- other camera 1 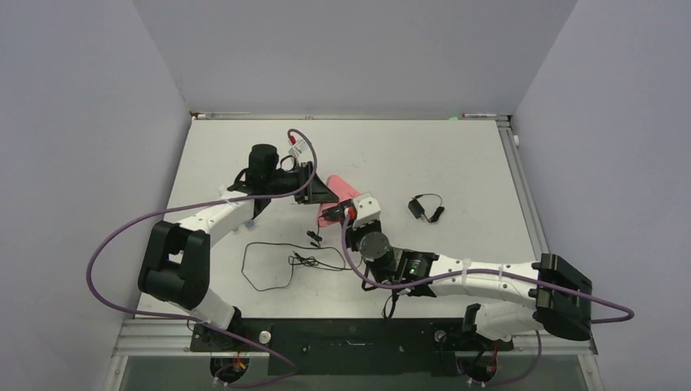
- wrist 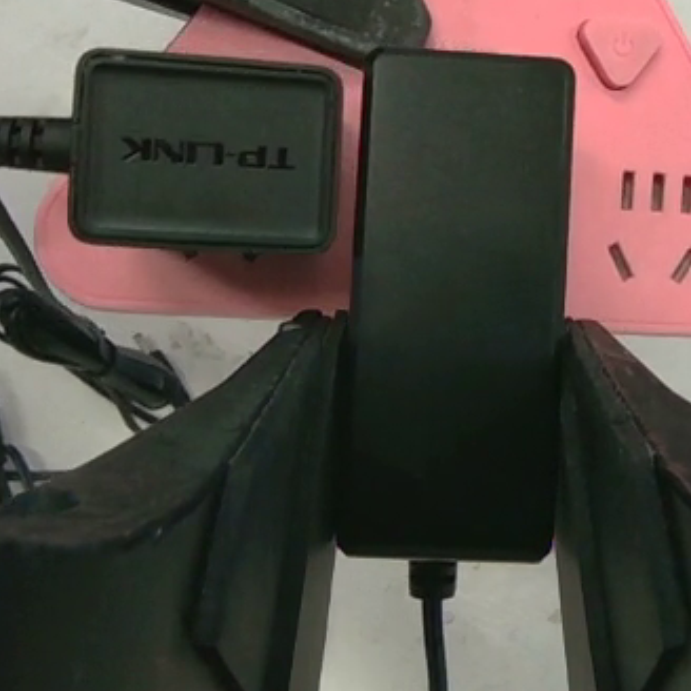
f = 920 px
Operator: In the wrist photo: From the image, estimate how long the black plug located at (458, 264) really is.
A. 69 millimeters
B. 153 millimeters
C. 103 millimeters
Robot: A. 69 millimeters
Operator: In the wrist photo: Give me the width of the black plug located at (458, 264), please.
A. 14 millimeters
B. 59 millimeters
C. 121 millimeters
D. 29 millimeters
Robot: D. 29 millimeters
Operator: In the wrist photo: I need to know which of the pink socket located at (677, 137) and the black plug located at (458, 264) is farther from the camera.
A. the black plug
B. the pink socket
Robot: B. the pink socket
